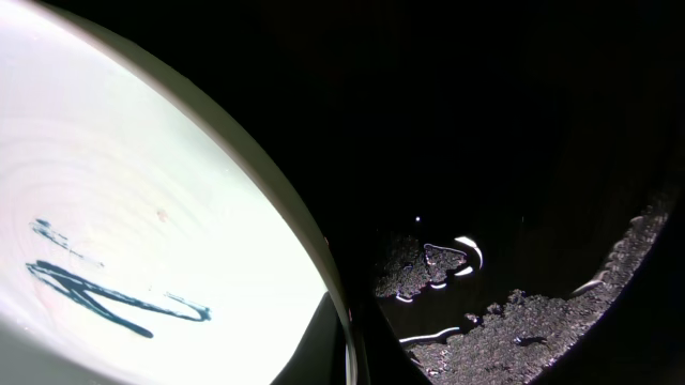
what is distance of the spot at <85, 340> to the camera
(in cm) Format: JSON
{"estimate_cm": 15.0}
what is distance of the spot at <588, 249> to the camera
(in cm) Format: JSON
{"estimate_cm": 7.8}
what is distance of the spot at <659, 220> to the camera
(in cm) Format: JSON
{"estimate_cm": 7.2}
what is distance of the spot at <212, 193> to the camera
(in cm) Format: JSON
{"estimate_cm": 9.6}
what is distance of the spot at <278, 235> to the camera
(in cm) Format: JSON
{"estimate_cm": 9.7}
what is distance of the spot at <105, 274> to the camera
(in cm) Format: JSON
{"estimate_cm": 12.5}
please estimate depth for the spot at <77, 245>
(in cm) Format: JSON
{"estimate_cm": 12.1}
